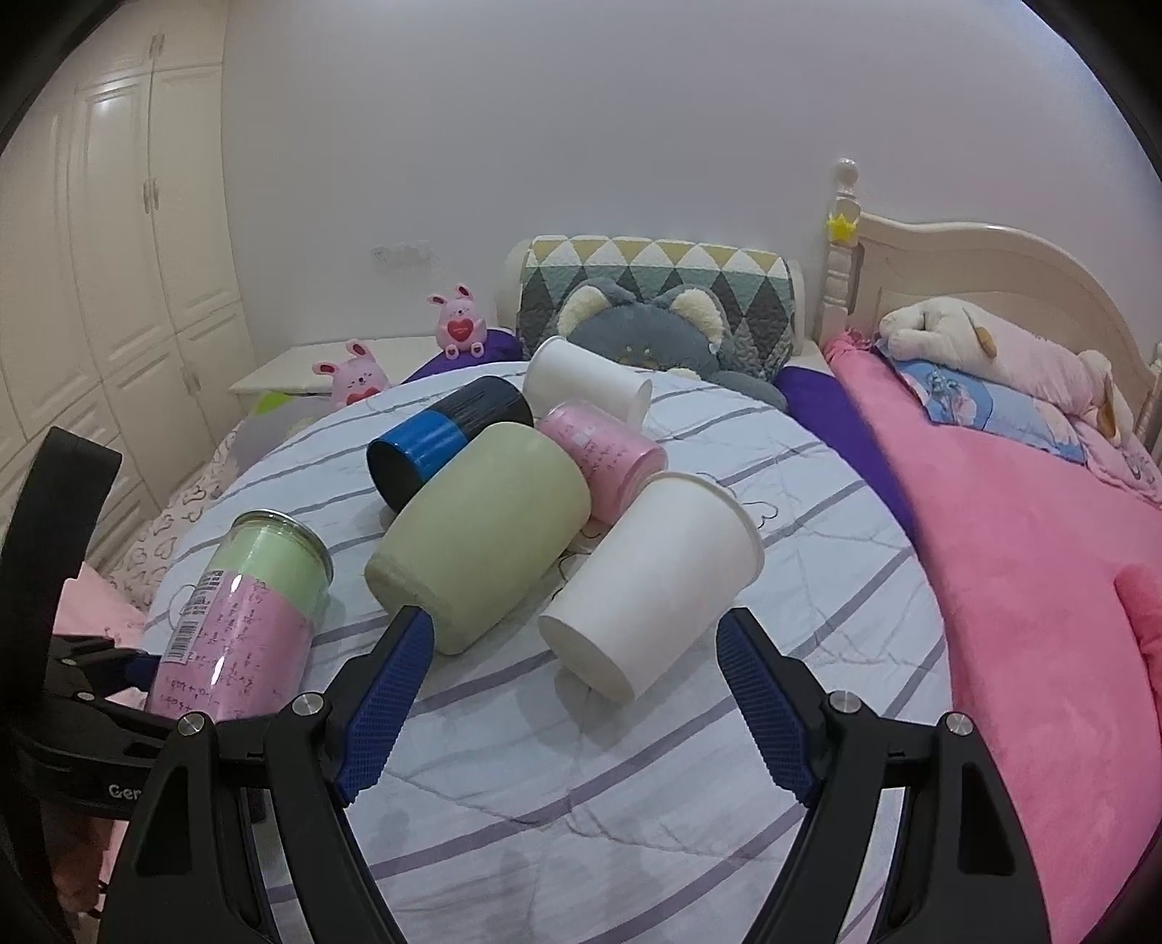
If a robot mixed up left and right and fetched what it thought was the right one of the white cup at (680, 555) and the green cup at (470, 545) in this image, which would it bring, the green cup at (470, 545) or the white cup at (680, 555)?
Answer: the green cup
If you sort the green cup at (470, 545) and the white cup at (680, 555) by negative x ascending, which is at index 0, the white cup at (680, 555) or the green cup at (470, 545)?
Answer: the white cup
